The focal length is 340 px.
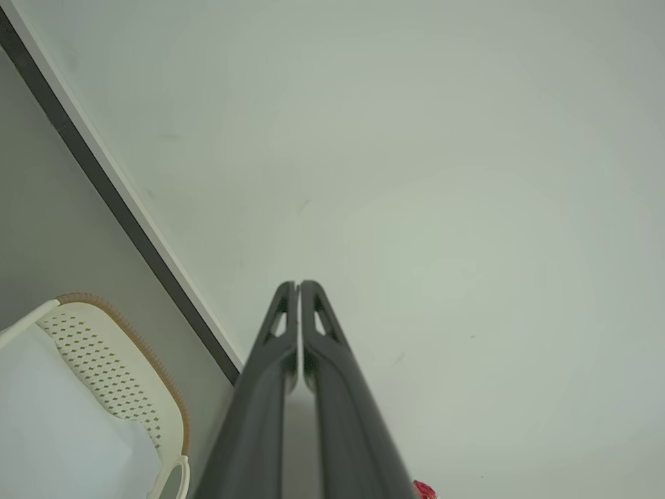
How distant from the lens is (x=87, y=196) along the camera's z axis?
0.581 metres

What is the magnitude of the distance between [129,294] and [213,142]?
0.335m

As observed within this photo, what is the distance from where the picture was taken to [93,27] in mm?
487

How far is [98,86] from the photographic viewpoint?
527mm

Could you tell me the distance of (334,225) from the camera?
637mm

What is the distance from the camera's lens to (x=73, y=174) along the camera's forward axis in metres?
0.563

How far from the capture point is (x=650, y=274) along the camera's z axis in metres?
0.667

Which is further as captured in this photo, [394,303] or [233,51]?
[394,303]

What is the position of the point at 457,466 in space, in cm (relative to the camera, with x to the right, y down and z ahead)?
(35.7, 62.0, 96.6)

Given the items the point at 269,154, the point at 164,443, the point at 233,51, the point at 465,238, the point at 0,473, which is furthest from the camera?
the point at 465,238

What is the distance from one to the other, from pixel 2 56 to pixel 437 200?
0.769 m

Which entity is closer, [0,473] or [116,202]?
[0,473]

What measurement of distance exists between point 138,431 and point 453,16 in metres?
0.753

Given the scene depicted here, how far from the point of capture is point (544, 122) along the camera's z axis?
0.553 metres

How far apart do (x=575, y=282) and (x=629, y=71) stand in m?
0.358

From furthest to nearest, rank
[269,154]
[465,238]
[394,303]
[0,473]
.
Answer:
[394,303] > [465,238] > [269,154] > [0,473]

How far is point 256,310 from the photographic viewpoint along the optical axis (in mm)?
732

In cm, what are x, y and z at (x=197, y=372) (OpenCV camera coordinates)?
(-30.8, 28.3, 73.2)

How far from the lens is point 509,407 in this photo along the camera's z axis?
840 mm

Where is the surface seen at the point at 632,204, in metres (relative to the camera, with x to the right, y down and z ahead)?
(0.500, -0.075, 0.608)

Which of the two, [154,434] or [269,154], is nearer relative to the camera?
[154,434]

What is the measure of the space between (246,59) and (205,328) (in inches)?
22.18

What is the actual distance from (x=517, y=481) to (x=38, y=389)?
1196 mm
